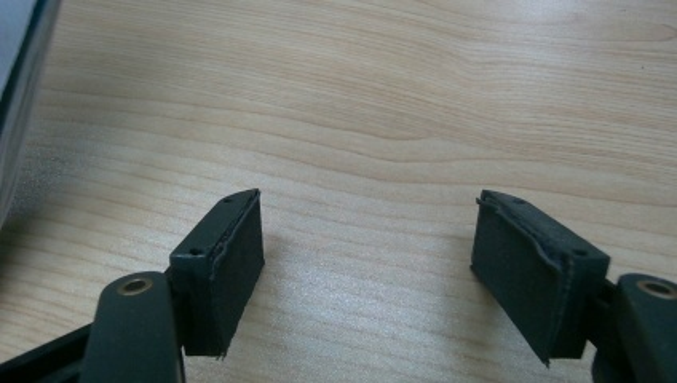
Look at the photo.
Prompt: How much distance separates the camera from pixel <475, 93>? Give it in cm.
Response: The camera is separated from pixel <475, 93> by 13.9 cm.

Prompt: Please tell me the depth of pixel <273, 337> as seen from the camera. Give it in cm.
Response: Looking through the camera, pixel <273, 337> is about 9.5 cm away.

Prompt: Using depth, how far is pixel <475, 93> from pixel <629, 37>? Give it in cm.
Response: From pixel <475, 93> to pixel <629, 37> it is 8.4 cm.

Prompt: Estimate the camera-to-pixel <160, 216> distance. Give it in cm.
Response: The depth of pixel <160, 216> is 11.2 cm.

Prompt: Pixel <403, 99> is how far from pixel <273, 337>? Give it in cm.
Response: The distance of pixel <273, 337> from pixel <403, 99> is about 9.8 cm.

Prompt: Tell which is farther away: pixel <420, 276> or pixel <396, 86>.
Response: Out of pixel <420, 276> and pixel <396, 86>, the one further from the camera is pixel <396, 86>.

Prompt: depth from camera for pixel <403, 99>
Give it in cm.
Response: The z-distance from the camera to pixel <403, 99> is 13.7 cm.

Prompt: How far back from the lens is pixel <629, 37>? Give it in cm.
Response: The z-distance from the camera to pixel <629, 37> is 15.6 cm.

